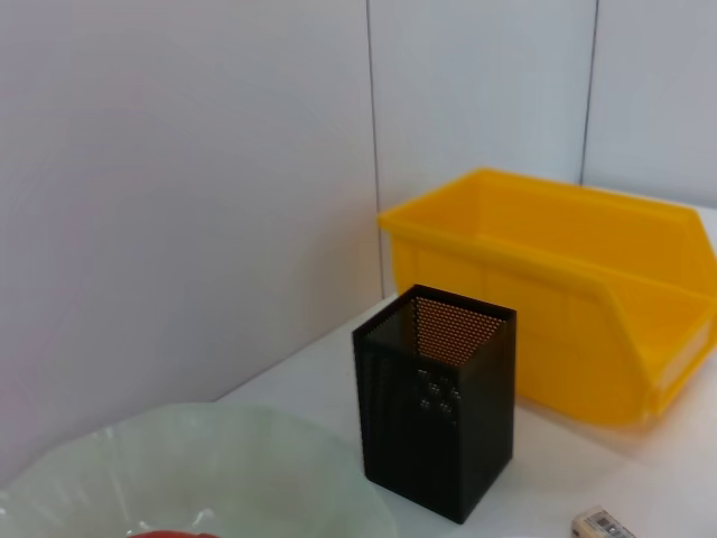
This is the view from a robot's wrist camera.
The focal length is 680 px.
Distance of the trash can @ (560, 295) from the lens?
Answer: 0.427 m
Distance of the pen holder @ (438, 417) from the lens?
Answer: 0.374 m
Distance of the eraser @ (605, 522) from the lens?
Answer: 0.382 m
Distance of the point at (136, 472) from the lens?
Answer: 0.407 m
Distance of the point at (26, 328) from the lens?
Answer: 0.387 m
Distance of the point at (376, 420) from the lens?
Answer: 0.403 m
